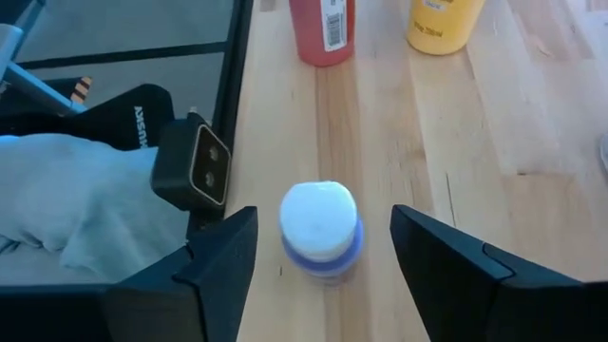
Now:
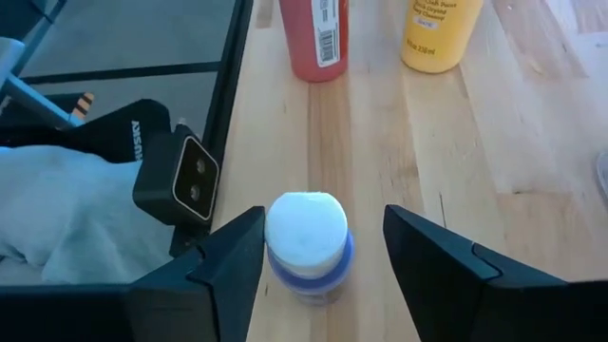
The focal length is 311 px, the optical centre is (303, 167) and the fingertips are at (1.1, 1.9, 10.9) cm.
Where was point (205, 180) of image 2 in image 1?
[218, 166]
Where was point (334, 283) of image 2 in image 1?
[346, 266]
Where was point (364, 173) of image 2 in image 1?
[372, 157]
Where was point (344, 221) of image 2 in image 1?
[353, 210]
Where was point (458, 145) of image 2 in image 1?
[464, 127]
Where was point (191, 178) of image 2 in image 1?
[205, 165]
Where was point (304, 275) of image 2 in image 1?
[316, 259]
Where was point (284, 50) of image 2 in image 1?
[290, 34]
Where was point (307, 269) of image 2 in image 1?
[319, 253]
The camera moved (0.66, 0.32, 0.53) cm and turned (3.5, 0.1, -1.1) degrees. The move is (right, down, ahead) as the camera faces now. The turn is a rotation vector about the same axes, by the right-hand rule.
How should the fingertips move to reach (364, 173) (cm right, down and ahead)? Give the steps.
Match in image 1: (372, 157)
Lens distortion: small
Without the rotation = (372, 157) rotated by (-3.5, -0.1, 1.1) degrees = (371, 177)
Shift in x = 371 - 364 = 7 px, too small to triangulate
Depth ≈ 21.5 cm
Right of the camera = (x - centre x) × depth / focal length = (364 - 303) × 21.5 / 311 = 4.2 cm
Down from the camera = (y - centre y) × depth / focal length = (173 - 167) × 21.5 / 311 = 0.4 cm
Offset = (right, down, depth) - fingertips = (4.2, 0.4, 21.5) - (1.1, 1.9, 10.9) = (3.1, -1.5, 10.6) cm
Between the fingers? no
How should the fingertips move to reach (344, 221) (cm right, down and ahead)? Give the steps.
Match in image 1: (353, 210)
Lens distortion: small
Without the rotation = (353, 210) rotated by (-3.5, -0.1, 1.1) degrees = (352, 230)
Shift in y = 230 - 221 = 9 px, too small to triangulate
Depth ≈ 9.9 cm
Right of the camera = (x - centre x) × depth / focal length = (344 - 303) × 9.9 / 311 = 1.3 cm
Down from the camera = (y - centre y) × depth / focal length = (221 - 167) × 9.9 / 311 = 1.7 cm
Offset = (right, down, depth) - fingertips = (1.3, 1.7, 9.9) - (1.1, 1.9, 10.9) = (0.2, -0.2, -1.0) cm
Between the fingers? yes
